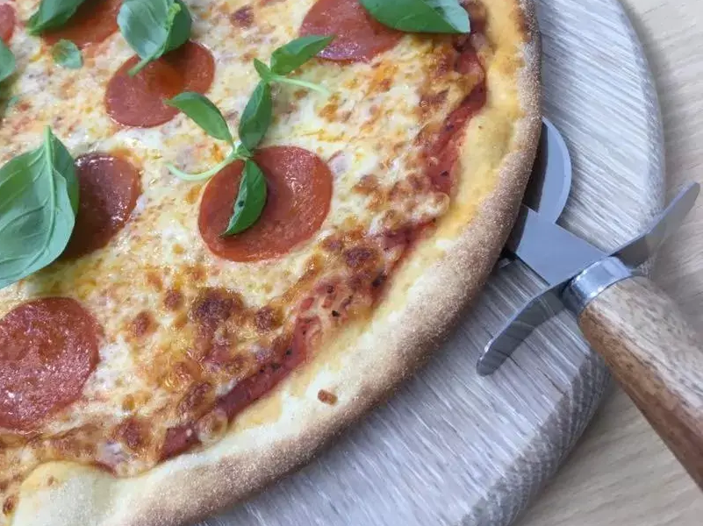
Please tell me the depth of the basil sprig at (x=248, y=127) as seen from the camera.
38.8 cm
how far is it the pizza cutter blade at (x=547, y=181) to the basil sprig at (x=248, y=127)
9.8 cm
In this picture, how far from the camera is the pizza cutter blade at (x=547, y=181)?
37.7 cm
What's the depth of the basil leaf at (x=26, y=216) in this frame?
38.5 cm
Please estimate how far the pepperoni slice at (x=32, y=364) lies from the basil leaf at (x=26, y=216).
4.8 cm
From pixel (x=555, y=414), how far is pixel (x=656, y=184)?
8.5 cm
